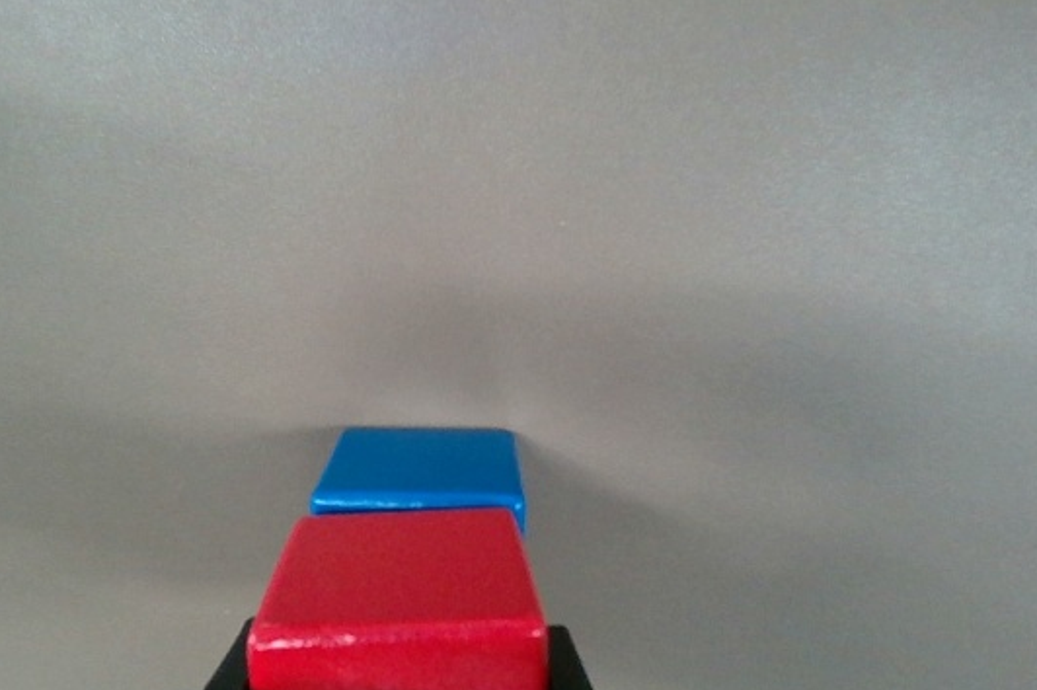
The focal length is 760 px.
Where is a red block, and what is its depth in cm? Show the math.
Location: (396, 644)
Edges: (252, 681), (544, 681)
Size in pixels = 544 - 252 = 292 px
Physical size ≈ 4.9 cm
Distance = focal length * physical size / size in pixels = 760 * 4.9 / 292 = 12.8 cm
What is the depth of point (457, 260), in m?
0.202
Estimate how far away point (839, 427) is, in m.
0.216
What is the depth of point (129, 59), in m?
0.188
